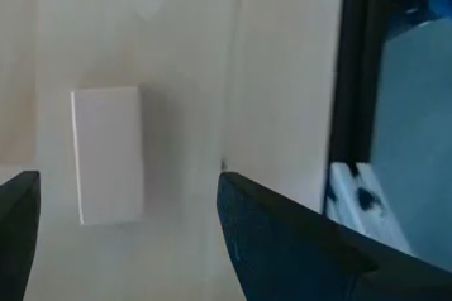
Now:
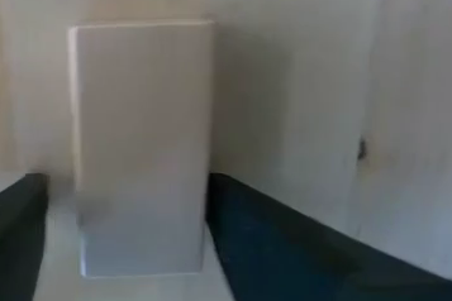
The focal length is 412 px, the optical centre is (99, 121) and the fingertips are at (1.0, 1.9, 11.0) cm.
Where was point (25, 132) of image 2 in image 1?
[45, 145]
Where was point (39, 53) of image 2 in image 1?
[55, 103]
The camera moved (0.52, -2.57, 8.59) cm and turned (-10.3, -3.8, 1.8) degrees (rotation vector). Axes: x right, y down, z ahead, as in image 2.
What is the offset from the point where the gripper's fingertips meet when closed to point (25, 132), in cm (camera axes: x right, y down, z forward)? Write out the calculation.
Match in image 1: (45, 145)
Lens distortion: small
Corrected for the turn = (45, 145) rotated by (10.3, 3.8, -1.8) degrees = (72, 72)
Disparity in y = 72 - 132 = -60 px
Pixels from centre = 72 - 121 = -49 px
Depth = (focal length × move down - pixels from centre × move ahead) / disparity = (412 × (-2.57) - (-49) × 8.59) / (-60) = (-1058.84 - (-420.91)) / (-60) = -637.93 / (-60) = 10.6 cm
Right of the camera = (x - centre x) × depth / focal length = (25 - 99) × 10.6 / 412 = -1.9 cm
Down from the camera = (y - centre y) × depth / focal length = (132 - 121) × 10.6 / 412 = 0.3 cm
From the fingertips = (right, down, depth) - fingertips = (-1.9, 0.3, 10.6) - (1.0, 1.9, 11.0) = (-2.9, -1.6, -0.4) cm
Between the fingers? maybe
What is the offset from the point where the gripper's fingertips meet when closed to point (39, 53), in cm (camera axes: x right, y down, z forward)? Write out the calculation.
Match in image 1: (55, 103)
Lens distortion: small
Corrected for the turn = (55, 103) rotated by (10.3, 3.8, -1.8) degrees = (80, 29)
Disparity in x = 80 - 39 = 41 px
Pixels from centre = 80 - 99 = -19 px
Depth = (focal length × move right - pixels from centre × move ahead) / disparity = (412 × 0.52 - (-19) × 8.59) / 41 = (214.24 - (-163.21)) / 41 = 377.45 / 41 = 9.2 cm
Right of the camera = (x - centre x) × depth / focal length = (39 - 99) × 9.2 / 412 = -1.3 cm
Down from the camera = (y - centre y) × depth / focal length = (53 - 121) × 9.2 / 412 = -1.5 cm
From the fingertips = (right, down, depth) - fingertips = (-1.3, -1.5, 9.2) - (1.0, 1.9, 11.0) = (-2.3, -3.4, -1.8) cm
Between the fingers? no
